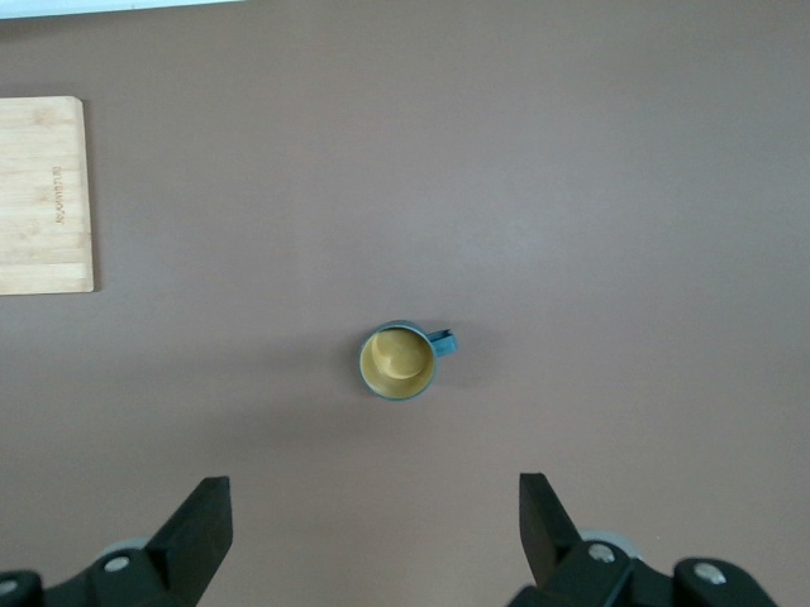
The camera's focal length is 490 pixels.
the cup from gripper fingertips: 429 mm
